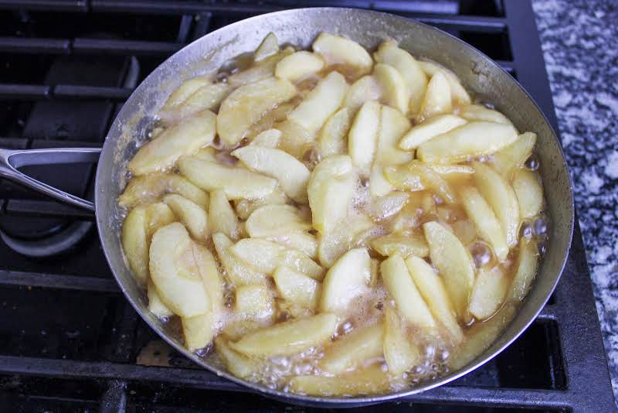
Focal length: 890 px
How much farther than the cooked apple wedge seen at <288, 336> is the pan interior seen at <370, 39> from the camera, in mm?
Around 158 millimetres, I think.

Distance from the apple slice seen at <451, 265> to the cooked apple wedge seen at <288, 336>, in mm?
That's roughly 110 millimetres.

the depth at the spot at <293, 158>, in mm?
Somewhere near 576 millimetres.

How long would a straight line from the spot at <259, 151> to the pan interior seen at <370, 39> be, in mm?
approx 145 millimetres

